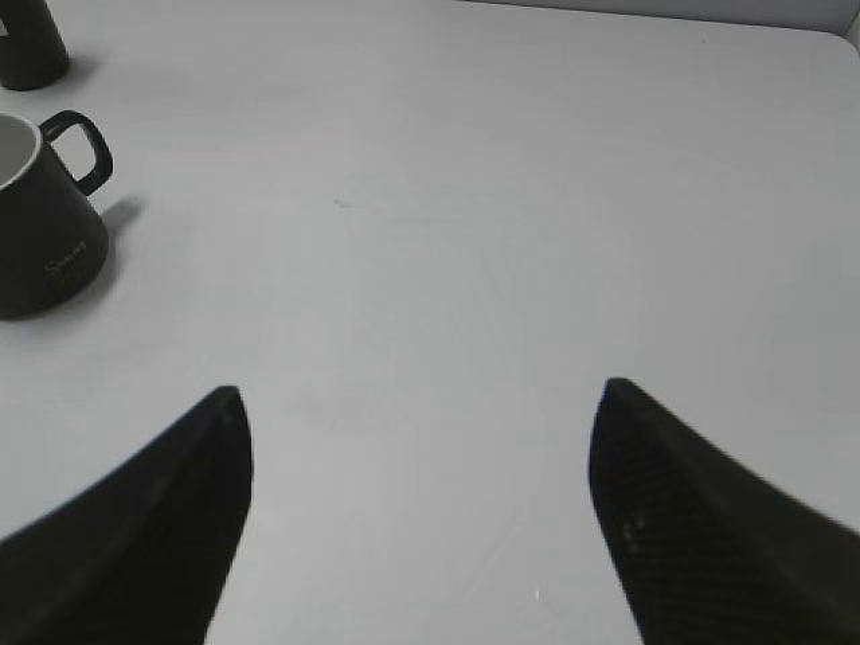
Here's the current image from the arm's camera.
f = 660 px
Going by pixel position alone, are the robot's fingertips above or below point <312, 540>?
above
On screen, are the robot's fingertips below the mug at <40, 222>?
yes
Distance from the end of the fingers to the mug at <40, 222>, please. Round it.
~13 inches
